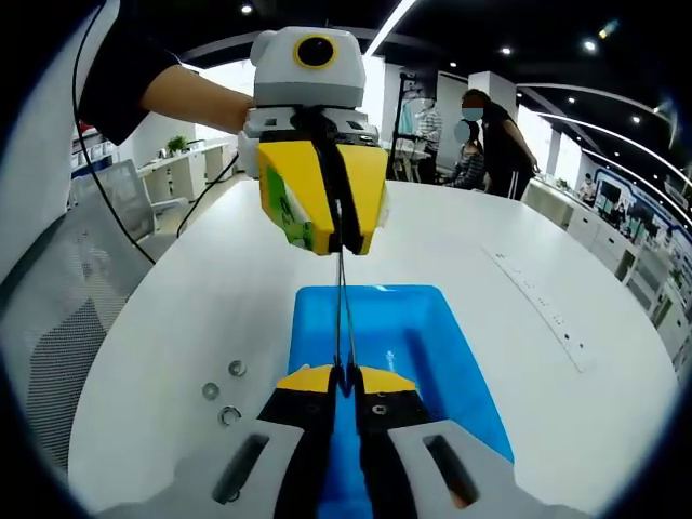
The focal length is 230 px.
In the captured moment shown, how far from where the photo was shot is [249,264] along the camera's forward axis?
0.967 ft

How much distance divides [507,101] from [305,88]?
15.088ft

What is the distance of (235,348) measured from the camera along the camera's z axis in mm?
182

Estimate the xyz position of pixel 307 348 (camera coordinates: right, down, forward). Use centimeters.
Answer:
(-3.5, 7.3, 18.7)

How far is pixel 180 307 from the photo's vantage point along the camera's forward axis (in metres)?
0.21

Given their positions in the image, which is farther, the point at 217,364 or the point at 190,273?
the point at 190,273

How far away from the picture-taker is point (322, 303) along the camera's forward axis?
185mm

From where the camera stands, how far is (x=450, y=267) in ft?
1.04

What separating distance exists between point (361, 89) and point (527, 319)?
314 mm

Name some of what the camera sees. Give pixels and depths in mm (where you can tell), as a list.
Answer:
- container (433,335): 183 mm
- tweezers (340,302)

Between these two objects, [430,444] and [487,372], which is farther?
[487,372]

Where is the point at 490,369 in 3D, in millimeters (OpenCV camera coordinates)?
(138, 101, 172)

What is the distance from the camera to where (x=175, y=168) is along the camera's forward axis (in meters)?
2.44

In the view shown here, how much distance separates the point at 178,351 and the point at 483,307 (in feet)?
1.13

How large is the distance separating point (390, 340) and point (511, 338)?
14.8 cm

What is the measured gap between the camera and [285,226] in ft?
0.23

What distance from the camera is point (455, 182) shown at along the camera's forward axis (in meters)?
1.84

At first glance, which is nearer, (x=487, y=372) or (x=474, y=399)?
(x=474, y=399)
